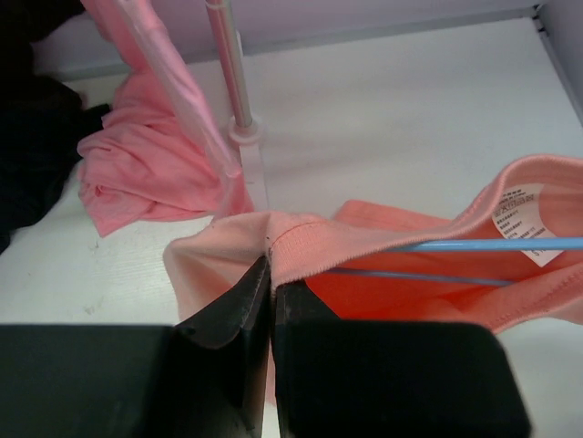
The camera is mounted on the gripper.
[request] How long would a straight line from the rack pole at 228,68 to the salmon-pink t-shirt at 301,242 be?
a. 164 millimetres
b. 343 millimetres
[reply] b. 343 millimetres
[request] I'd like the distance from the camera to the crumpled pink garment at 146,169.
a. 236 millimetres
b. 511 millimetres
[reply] b. 511 millimetres
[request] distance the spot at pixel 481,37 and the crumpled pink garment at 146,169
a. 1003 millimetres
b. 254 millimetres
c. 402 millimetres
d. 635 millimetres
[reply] d. 635 millimetres
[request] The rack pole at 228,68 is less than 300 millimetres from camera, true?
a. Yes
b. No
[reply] b. No
